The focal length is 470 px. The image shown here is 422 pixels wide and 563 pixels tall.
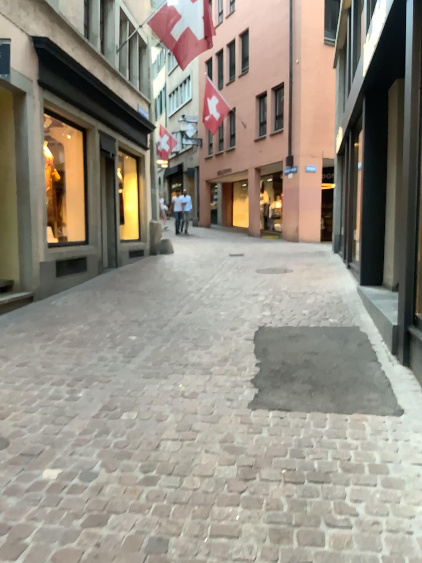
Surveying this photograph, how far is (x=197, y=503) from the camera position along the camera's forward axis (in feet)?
6.68

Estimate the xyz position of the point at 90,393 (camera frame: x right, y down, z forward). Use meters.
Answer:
(-0.83, 0.81, 3.26)

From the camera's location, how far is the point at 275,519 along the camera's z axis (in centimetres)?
192

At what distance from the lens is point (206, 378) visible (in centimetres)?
349

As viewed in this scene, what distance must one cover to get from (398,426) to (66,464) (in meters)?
1.81

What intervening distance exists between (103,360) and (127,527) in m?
2.13

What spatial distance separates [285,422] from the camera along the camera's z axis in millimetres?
2762

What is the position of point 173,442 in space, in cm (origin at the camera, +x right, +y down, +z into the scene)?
(-20, 91, 258)

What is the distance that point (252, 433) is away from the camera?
2.65 meters

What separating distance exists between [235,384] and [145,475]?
121cm

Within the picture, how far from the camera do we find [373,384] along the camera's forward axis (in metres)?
3.25

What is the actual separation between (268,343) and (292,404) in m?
1.34

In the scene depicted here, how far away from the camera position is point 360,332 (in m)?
4.51

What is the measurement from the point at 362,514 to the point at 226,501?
0.56m

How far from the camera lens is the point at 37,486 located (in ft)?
7.27

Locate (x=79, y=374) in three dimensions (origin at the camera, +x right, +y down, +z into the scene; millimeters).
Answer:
(-1005, 756, 3631)

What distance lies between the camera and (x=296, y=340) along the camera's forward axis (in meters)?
4.36
